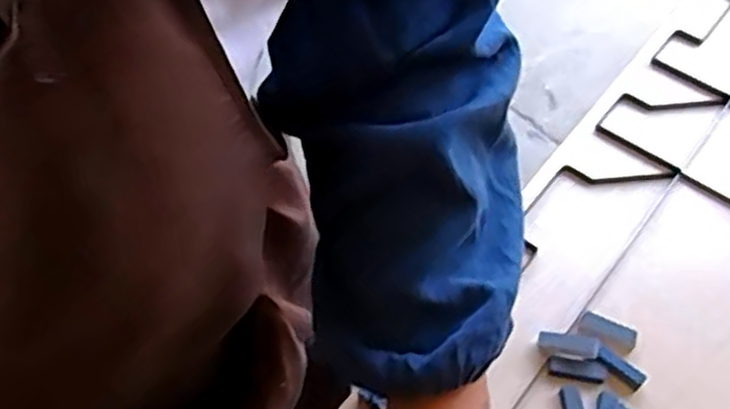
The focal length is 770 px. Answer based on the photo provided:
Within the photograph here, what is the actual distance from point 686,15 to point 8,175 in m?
0.68

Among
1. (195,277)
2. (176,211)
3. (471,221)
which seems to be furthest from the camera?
(471,221)

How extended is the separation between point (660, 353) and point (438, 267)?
23.7 centimetres

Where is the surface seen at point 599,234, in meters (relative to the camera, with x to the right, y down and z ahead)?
(0.180, 0.023, 0.588)

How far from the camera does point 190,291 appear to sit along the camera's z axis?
27.6 centimetres

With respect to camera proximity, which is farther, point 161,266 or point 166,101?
point 161,266

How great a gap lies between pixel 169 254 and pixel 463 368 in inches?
6.36

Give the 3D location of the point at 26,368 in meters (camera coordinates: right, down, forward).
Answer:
(-0.101, 0.049, 0.234)

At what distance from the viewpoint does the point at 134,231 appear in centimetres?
23.0

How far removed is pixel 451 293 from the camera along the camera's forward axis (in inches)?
14.26

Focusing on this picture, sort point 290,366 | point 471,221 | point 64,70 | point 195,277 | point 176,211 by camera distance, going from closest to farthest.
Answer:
point 64,70
point 176,211
point 195,277
point 471,221
point 290,366

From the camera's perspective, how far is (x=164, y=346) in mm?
286

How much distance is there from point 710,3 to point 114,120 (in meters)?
0.69

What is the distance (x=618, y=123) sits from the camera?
639 mm

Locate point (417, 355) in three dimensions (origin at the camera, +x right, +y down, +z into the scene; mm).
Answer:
(24, 69, 355)

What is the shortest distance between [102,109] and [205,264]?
0.281ft

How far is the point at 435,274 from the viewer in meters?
0.36

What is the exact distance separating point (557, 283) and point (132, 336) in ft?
1.33

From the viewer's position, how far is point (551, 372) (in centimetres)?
51.2

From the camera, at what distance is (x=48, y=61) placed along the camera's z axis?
0.611ft

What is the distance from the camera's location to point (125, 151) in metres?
0.21

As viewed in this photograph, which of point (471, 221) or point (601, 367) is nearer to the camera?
point (471, 221)

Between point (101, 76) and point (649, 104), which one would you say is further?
point (649, 104)
